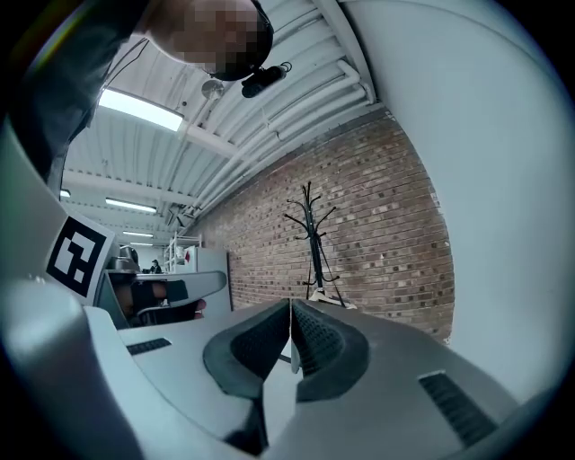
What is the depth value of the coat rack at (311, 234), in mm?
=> 922 mm
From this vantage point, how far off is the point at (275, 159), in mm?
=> 1716 mm
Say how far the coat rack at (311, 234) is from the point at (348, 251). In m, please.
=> 0.381 m
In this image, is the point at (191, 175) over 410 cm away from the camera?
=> no
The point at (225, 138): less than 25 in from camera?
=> no
